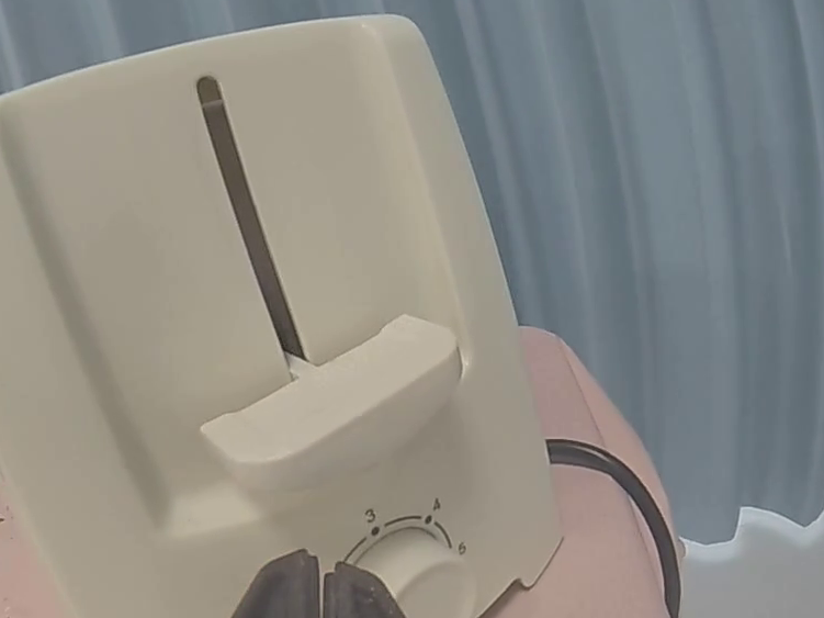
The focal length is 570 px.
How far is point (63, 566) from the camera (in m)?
0.090
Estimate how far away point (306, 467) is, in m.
0.089
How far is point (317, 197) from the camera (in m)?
0.108
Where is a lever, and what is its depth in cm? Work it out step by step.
Pixel: (329, 411)
Opposite edges: (225, 468), (459, 350)
Size in the image = sqrt((459 - 225)^2 + (468 - 350)^2) = 262 px
Real size ≈ 4.5 cm
Depth = focal length * real size / size in the image = 570 * 4.5 / 262 = 9.8 cm
